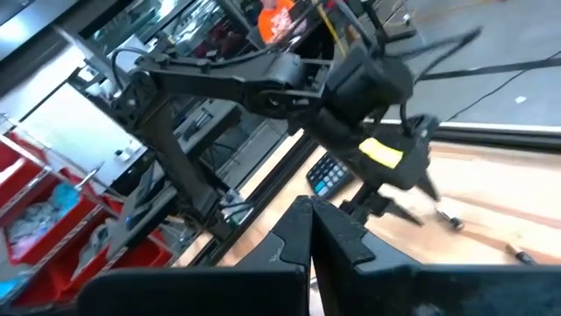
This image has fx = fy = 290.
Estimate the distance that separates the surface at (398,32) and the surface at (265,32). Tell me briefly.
Between the surface at (398,32) and the surface at (265,32), the distance is 147.7 cm.
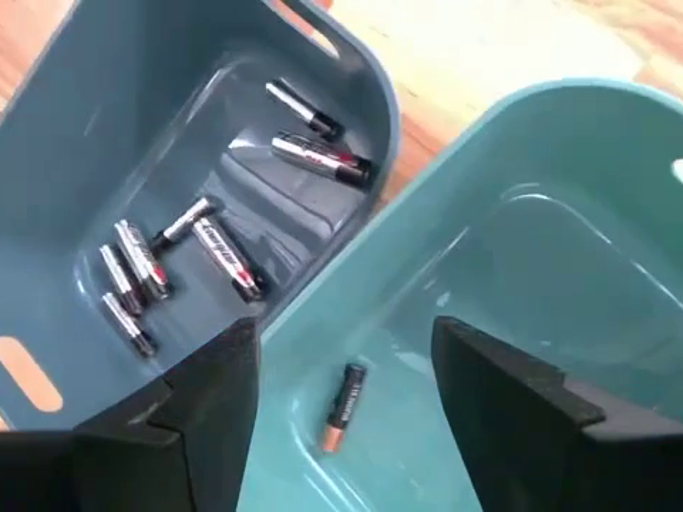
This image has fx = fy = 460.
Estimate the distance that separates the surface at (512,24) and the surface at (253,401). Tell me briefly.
Between the surface at (512,24) and the surface at (253,401), the distance is 20.6 cm.
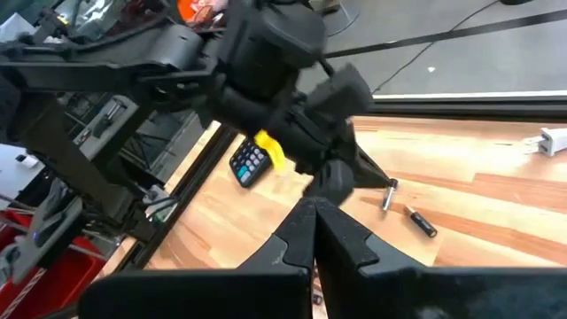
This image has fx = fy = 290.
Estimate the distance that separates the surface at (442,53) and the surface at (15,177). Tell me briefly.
Between the surface at (442,53) and the surface at (15,177), the distance is 306.8 cm.
